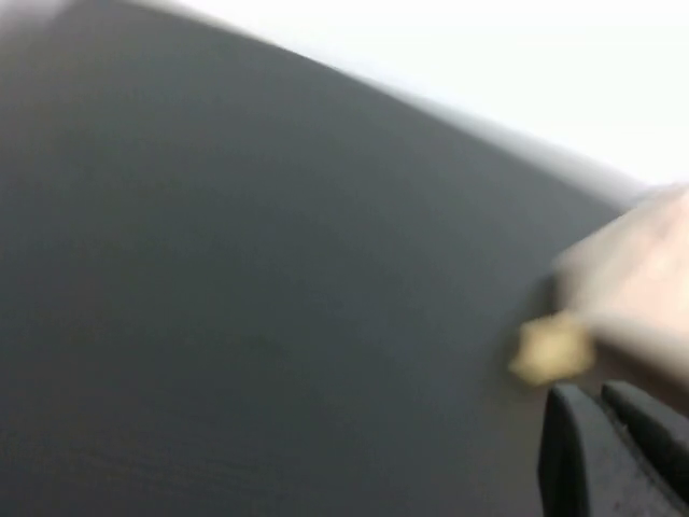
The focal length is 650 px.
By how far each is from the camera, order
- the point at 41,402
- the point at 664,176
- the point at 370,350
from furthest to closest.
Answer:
the point at 664,176 > the point at 370,350 > the point at 41,402

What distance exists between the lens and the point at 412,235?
41.0 centimetres

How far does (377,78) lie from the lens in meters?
0.567

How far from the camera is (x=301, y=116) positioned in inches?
18.43

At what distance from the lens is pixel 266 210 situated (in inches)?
14.63

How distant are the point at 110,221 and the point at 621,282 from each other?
0.310 metres

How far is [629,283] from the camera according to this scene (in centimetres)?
41.8

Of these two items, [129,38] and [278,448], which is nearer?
[278,448]

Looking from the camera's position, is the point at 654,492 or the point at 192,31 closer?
the point at 654,492

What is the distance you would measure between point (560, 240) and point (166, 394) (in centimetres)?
33.0

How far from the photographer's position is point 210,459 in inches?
9.71

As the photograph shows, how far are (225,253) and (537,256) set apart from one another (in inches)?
9.05

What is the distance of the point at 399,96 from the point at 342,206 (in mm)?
199

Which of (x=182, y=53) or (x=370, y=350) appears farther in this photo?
(x=182, y=53)

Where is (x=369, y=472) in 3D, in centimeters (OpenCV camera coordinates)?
(1.2, 8.5, 27.0)

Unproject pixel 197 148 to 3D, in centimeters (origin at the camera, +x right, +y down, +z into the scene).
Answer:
(-8.6, -7.2, 39.2)

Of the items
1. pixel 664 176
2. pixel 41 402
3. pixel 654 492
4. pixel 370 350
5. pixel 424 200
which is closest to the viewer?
pixel 654 492

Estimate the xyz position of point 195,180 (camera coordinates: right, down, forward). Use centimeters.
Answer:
(-8.2, -4.9, 36.8)

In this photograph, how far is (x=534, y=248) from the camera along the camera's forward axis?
1.509 feet

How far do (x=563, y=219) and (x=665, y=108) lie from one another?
7.48 inches

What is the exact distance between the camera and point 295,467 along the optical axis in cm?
25.8

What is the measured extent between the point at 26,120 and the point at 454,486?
0.290 m

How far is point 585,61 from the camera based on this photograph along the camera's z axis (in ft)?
1.882
